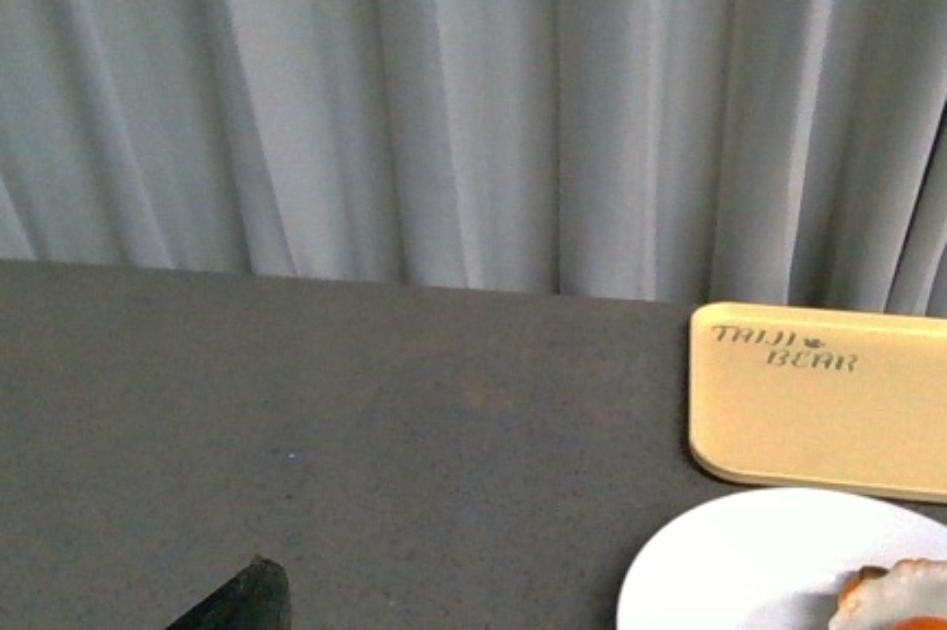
gripper move toward the plate @ <731, 617> (metres; positive means left and up and forward):
(-0.08, -0.23, 0.24)
